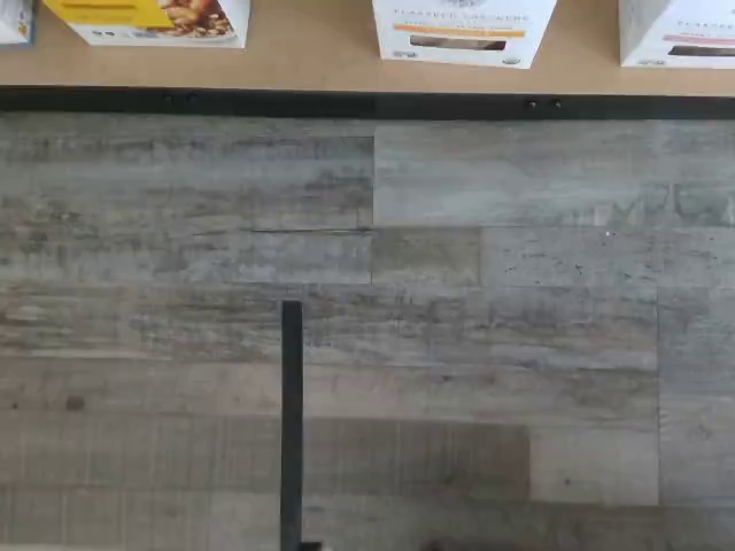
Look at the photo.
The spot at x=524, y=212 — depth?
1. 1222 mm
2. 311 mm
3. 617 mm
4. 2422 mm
3
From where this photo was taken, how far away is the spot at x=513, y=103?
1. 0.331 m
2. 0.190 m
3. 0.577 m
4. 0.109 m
3
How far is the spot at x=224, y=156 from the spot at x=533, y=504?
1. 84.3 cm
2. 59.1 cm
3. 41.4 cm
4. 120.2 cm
3
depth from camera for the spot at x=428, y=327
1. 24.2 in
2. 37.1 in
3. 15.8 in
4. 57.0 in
1
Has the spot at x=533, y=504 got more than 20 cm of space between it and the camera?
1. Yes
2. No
1
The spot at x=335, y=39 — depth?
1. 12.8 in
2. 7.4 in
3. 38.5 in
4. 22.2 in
4
